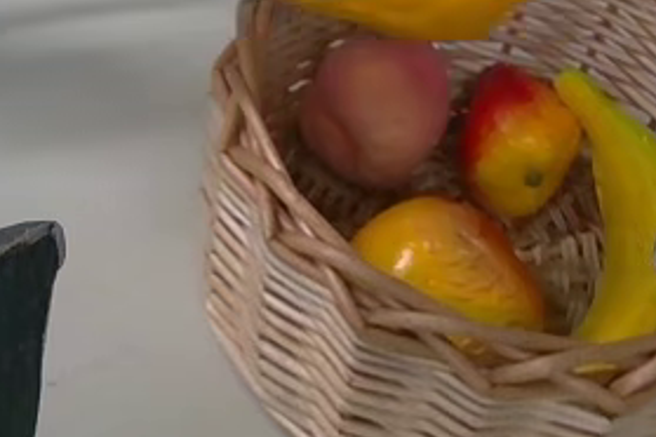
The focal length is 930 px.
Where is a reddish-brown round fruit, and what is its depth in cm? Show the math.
Position in the image: (377, 109)
Opposite edges: (317, 63), (436, 147)
Apparent size = √((436 - 317)² + (147 - 63)²) = 146 px
Actual size ≈ 5.4 cm
Distance from the camera = focal length · actual size / apparent size = 930 · 5.4 / 146 = 34.4 cm
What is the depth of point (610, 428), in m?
0.221
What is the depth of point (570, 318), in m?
0.336
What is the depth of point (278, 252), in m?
0.237
